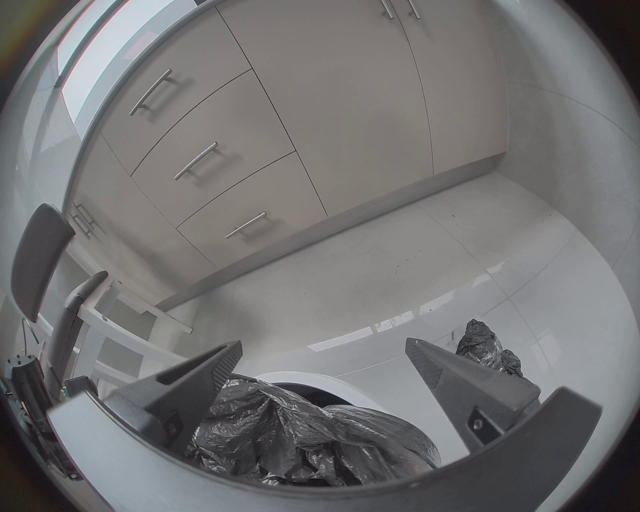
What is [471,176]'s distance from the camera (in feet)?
1.762

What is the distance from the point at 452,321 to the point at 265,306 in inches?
20.67

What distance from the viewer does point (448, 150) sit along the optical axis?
1.342 feet

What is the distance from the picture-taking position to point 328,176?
1.446ft

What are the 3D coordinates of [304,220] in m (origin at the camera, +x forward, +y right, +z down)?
(0.523, -0.046, -0.110)

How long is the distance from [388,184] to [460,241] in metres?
0.270

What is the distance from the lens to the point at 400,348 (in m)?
0.317

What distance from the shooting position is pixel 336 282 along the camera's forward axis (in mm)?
500

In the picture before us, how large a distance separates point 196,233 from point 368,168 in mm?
562

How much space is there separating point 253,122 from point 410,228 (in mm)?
536

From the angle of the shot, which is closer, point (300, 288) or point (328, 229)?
point (300, 288)

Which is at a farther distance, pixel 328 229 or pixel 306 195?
pixel 328 229

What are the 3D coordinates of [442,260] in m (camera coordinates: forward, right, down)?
(0.402, 0.327, 0.010)

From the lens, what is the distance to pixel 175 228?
45.7 cm

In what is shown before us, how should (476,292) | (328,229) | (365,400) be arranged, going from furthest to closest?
(328,229) > (476,292) > (365,400)

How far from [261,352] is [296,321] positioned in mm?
136

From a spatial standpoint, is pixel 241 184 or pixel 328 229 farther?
pixel 328 229

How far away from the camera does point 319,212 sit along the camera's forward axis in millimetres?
512

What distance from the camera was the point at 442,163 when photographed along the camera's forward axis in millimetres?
440

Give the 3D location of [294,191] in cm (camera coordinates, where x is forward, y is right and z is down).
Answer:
(45.6, -7.0, -17.8)

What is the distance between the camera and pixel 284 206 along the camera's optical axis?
481mm

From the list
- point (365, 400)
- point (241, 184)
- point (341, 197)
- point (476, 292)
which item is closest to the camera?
point (365, 400)

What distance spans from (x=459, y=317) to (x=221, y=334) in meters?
0.712
